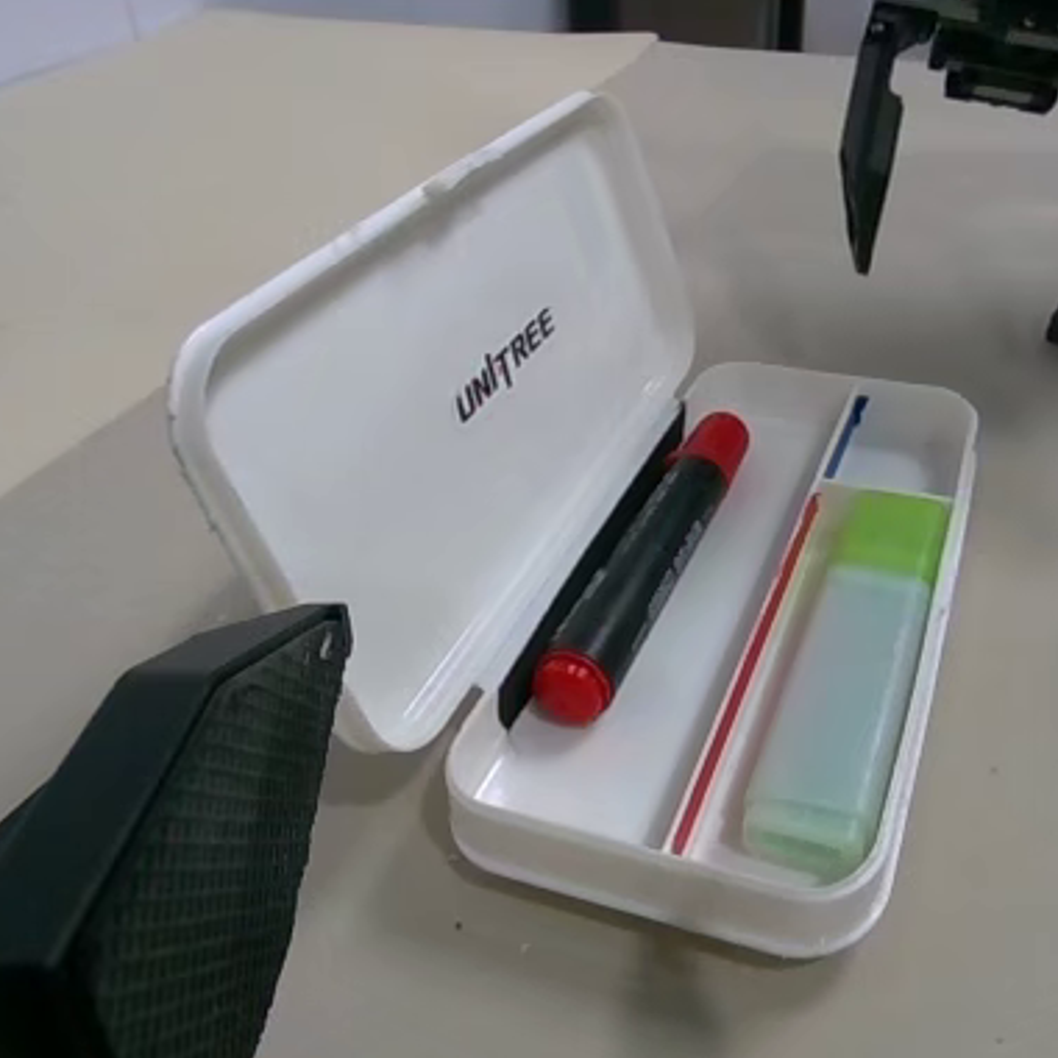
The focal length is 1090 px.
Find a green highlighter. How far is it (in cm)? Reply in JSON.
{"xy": [819, 783], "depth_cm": 20.7}
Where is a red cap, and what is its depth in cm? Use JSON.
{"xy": [572, 689], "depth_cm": 22.3}
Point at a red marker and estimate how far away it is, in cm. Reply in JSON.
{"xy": [602, 633], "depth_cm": 22.9}
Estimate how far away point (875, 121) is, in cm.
32.5
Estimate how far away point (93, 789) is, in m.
0.07
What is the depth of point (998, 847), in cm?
20.9
